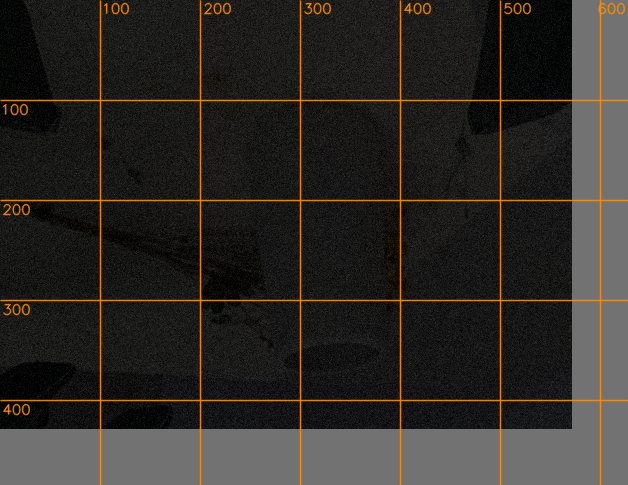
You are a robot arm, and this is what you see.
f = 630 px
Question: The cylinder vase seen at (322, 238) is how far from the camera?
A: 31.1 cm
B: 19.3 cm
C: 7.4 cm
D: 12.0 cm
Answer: A

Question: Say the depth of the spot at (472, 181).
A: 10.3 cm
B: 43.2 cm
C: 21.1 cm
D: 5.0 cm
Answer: B

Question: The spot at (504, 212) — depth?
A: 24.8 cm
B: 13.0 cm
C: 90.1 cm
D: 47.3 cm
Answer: D

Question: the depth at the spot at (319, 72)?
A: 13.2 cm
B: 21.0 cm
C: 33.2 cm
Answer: C

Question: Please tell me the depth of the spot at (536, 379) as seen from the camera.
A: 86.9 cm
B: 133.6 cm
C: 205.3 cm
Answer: A

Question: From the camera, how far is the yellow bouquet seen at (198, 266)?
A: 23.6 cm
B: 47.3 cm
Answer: B

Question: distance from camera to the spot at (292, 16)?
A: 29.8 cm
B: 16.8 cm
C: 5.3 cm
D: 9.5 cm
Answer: A

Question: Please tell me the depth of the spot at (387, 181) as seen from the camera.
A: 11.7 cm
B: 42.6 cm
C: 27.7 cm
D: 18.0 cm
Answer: B

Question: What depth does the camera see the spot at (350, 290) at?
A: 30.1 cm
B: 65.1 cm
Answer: A

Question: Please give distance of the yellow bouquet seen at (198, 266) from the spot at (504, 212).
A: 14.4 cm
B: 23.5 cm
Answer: B

